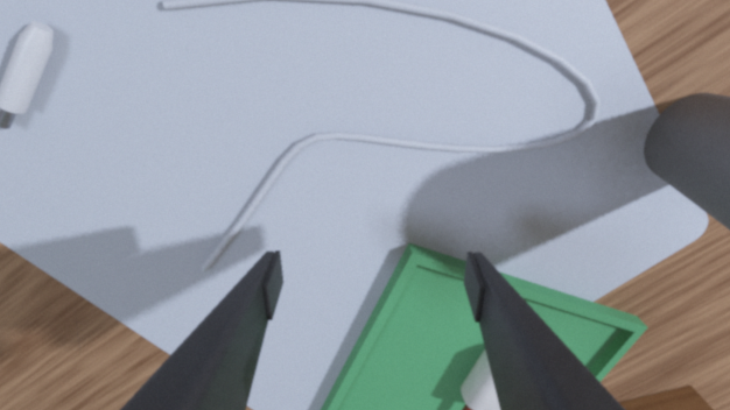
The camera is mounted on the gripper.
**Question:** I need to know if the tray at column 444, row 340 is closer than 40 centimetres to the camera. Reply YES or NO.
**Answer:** YES

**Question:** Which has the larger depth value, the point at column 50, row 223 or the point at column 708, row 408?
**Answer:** The point at column 708, row 408

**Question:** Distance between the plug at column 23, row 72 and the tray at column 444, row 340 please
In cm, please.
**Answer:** 25.0 centimetres

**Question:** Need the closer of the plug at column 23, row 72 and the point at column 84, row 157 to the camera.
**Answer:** The plug at column 23, row 72

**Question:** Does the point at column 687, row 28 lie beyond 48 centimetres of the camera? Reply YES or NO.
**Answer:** NO

